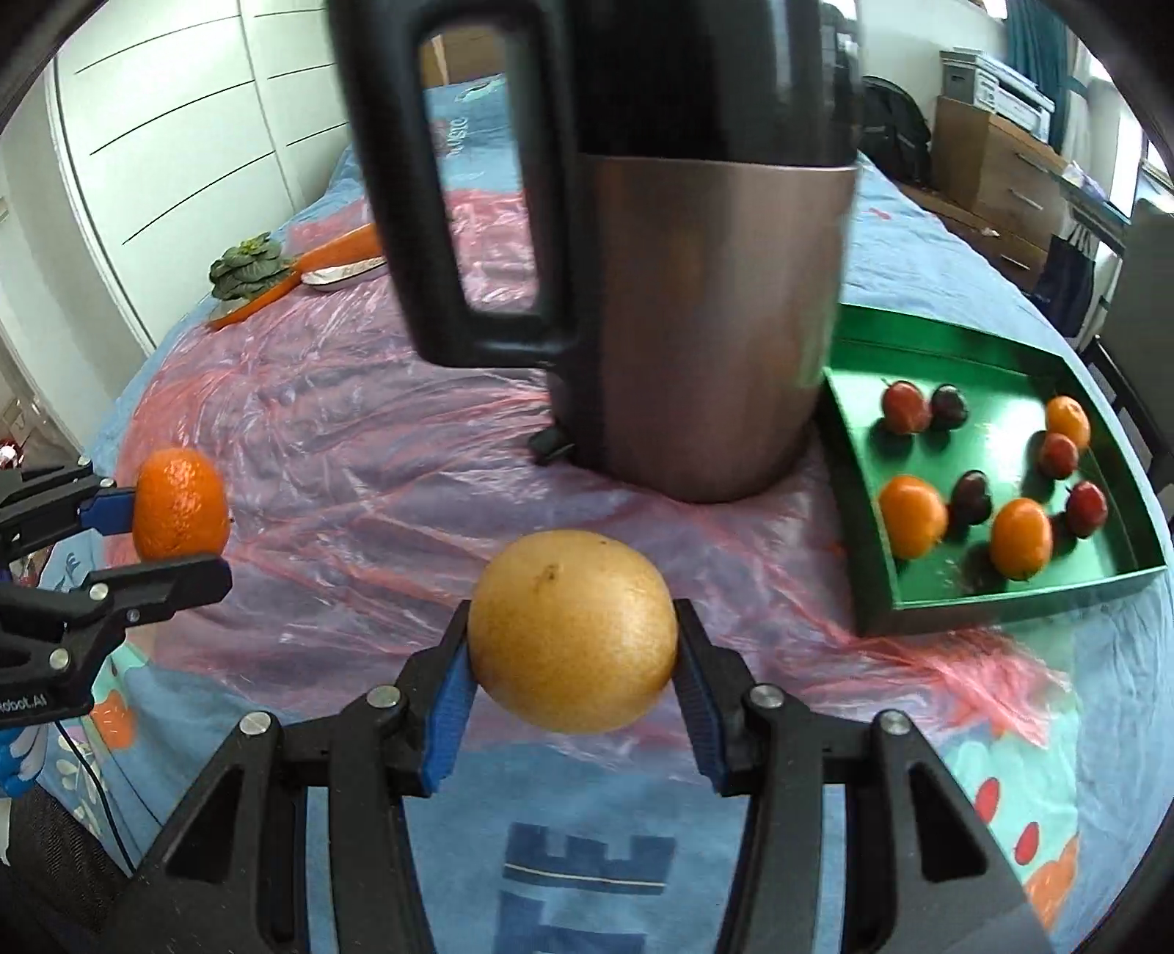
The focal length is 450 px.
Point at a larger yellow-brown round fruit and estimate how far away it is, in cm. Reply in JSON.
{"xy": [572, 621], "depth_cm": 8.7}
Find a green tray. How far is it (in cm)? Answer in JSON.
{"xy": [952, 588], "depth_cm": 15.8}
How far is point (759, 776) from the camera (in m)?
0.060
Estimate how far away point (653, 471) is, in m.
0.210
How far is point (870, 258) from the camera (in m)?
0.354
